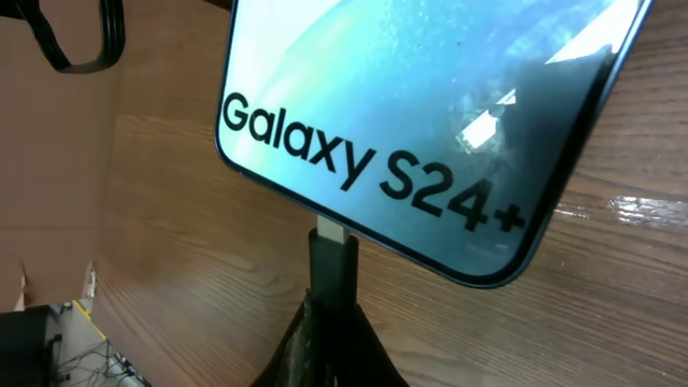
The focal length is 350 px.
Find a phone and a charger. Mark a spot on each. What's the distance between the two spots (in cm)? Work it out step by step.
Phone: pixel (431, 108), depth ~ 5.9 cm
Charger: pixel (334, 258), depth ~ 8.3 cm
Gap across the image ~ 3.4 cm
Depth gap = 8.3 - 5.9 = 2.4 cm
Total distance = sqrt(gap across the image**2 + depth gap**2) = sqrt(3.4**2 + 2.4**2) = 4.2 cm
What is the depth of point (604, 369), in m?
0.228
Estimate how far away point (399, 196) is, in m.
0.063
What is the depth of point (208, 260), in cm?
49.3
